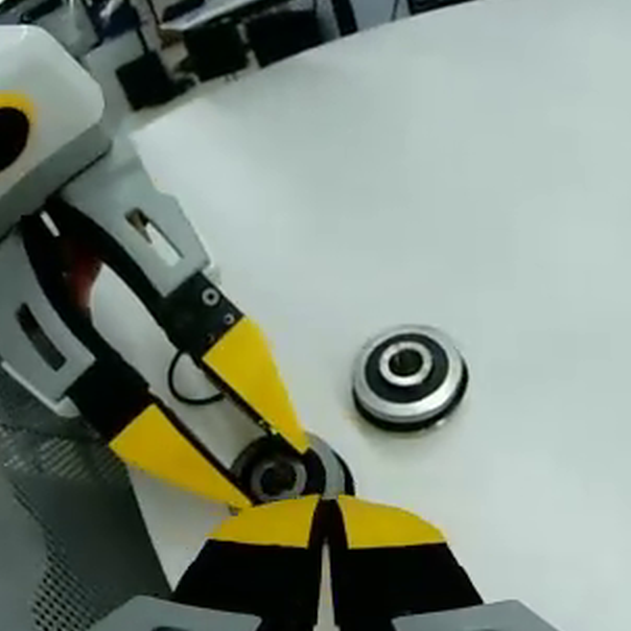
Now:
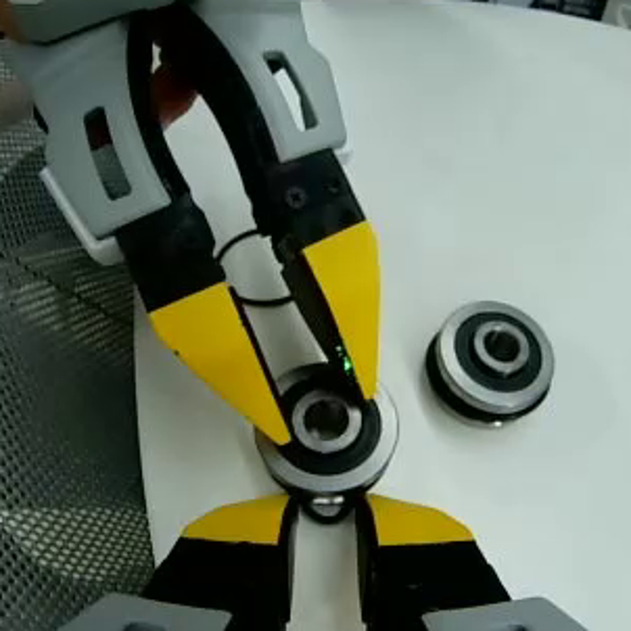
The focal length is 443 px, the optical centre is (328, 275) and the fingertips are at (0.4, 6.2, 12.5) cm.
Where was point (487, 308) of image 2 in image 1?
[386, 335]
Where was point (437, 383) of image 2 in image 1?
[366, 414]
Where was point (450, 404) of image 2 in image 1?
[382, 427]
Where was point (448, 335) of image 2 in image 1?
[358, 373]
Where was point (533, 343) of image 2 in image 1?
[435, 348]
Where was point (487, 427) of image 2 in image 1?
[421, 433]
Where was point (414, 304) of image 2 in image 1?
[326, 355]
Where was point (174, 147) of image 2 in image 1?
[96, 307]
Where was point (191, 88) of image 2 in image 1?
[87, 255]
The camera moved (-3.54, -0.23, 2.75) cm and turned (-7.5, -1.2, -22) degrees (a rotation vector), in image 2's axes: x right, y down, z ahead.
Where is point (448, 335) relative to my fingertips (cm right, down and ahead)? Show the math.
In image 1: (358, 373)
Lens distortion: small
With the camera's turn undone = (358, 373) rotated by (7.5, 1.2, 22) degrees = (339, 321)
Shift in x = 339 - 448 = -109 px
Pixels from centre = 339 - 328 = 11 px
Depth = (focal length × move right - pixels from centre × move ahead) / shift = (443 × (-3.54) - 11 × 2.75) / (-109) = (-1568.22 - 30.25) / (-109) = -1598.47 / (-109) = 14.7 cm
Right of the camera = (x - centre x) × depth / focal length = (448 - 328) × 14.7 / 443 = 4.0 cm
Down from the camera = (y - centre y) × depth / focal length = (335 - 275) × 14.7 / 443 = 2.0 cm
Offset = (right, down, depth) - fingertips = (4.0, 2.0, 14.7) - (0.4, 6.2, 12.5) = (3.6, -4.2, 2.2) cm
Is that point where the fingertips would close? no
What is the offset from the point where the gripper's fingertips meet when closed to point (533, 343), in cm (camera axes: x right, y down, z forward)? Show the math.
In image 1: (435, 348)
Lens distortion: too large to triangulate
Depth by eye ≈ 13.4 cm
Right of the camera ≈ 6.8 cm
Down from the camera ≈ 2.2 cm
Offset = (right, down, depth) - fingertips = (6.8, 2.2, 13.4) - (0.4, 6.2, 12.5) = (6.4, -4.0, 0.9) cm
Is that point where the fingertips would close? no
